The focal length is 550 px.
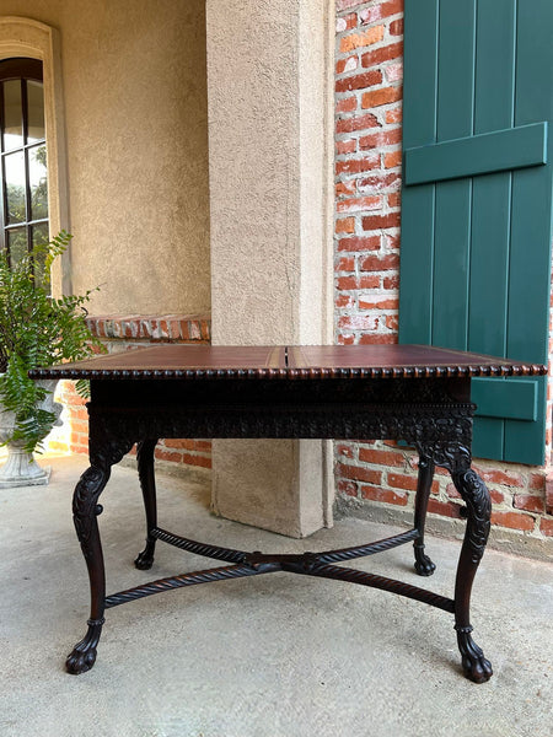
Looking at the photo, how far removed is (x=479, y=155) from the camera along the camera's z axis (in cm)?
208

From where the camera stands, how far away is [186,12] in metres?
3.13

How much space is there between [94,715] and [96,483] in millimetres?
543

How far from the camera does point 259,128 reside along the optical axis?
2.30m

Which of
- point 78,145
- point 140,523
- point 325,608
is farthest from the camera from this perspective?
point 78,145

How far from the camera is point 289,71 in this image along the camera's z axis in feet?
7.22

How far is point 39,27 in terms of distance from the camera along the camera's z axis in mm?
3969

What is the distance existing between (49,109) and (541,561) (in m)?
4.16

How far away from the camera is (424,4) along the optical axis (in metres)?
2.17

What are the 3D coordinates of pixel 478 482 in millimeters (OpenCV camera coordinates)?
(524, 295, 1418)

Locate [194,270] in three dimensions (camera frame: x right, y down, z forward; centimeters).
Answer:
(-48, -58, 323)

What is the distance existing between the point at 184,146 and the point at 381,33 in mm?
1345

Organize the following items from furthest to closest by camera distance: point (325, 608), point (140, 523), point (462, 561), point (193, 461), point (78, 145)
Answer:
point (78, 145)
point (193, 461)
point (140, 523)
point (325, 608)
point (462, 561)

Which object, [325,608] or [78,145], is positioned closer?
[325,608]

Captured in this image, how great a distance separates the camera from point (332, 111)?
2.41 meters

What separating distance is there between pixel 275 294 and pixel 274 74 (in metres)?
0.89

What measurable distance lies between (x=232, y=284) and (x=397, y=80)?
1.10 metres

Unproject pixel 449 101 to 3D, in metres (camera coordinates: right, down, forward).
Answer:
(0.68, -1.05, 2.16)

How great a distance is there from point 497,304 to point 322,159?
3.21 ft

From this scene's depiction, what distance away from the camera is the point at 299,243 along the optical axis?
7.34ft

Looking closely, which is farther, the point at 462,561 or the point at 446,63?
the point at 446,63

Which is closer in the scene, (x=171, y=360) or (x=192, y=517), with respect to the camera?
(x=171, y=360)

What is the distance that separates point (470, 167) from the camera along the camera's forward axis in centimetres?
211
